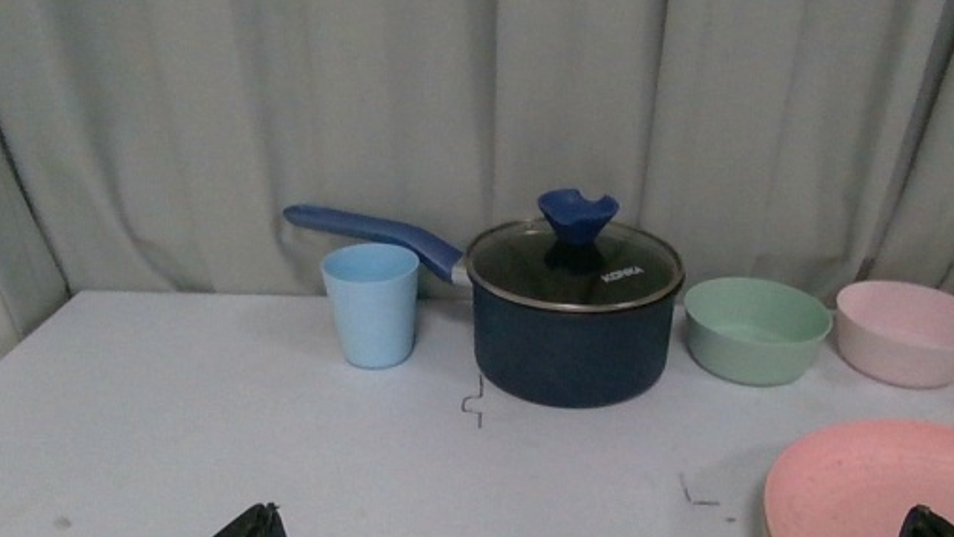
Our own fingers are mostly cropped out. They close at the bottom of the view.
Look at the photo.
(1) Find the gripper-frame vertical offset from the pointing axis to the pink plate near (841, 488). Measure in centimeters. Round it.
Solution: Go 24 centimeters down.
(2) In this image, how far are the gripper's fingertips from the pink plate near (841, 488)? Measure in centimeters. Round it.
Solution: Something like 43 centimeters.
